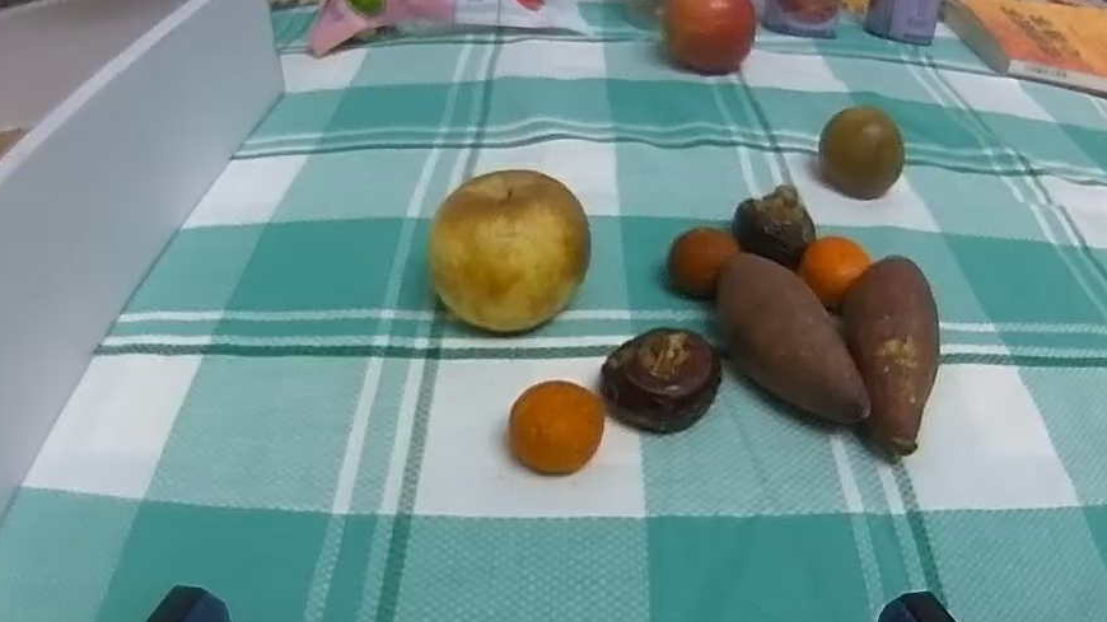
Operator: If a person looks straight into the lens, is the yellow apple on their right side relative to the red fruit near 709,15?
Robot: yes
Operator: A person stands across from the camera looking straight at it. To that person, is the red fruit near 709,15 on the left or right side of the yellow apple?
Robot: left
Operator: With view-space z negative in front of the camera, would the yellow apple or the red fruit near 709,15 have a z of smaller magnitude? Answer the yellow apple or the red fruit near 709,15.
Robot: the yellow apple
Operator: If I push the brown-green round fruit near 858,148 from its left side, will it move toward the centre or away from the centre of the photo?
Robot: away from the centre
